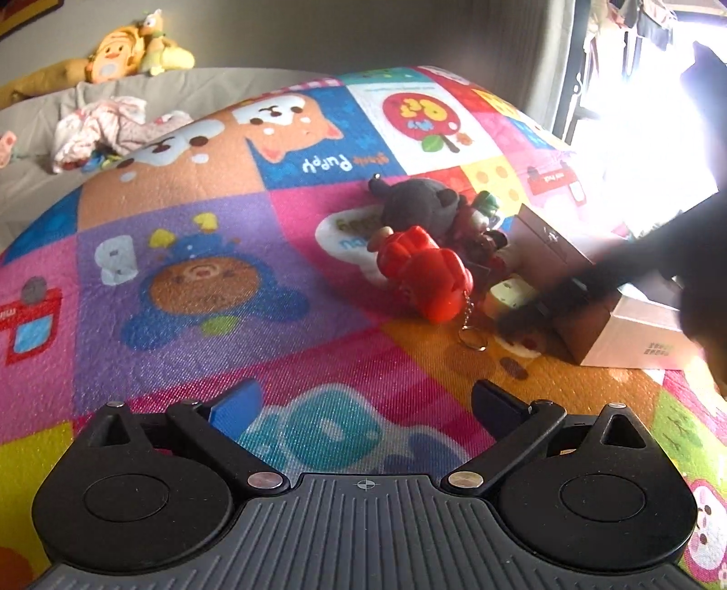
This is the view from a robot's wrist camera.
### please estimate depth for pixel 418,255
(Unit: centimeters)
23.6 cm, roughly.

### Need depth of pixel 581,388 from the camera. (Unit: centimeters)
About 21.0 cm from the camera.

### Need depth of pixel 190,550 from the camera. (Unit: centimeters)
Depth: 3.8 cm.

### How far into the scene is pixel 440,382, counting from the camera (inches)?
Somewhere near 7.8 in.

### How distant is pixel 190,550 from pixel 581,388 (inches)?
Close to 10.1 in.

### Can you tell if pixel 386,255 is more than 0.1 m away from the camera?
Yes

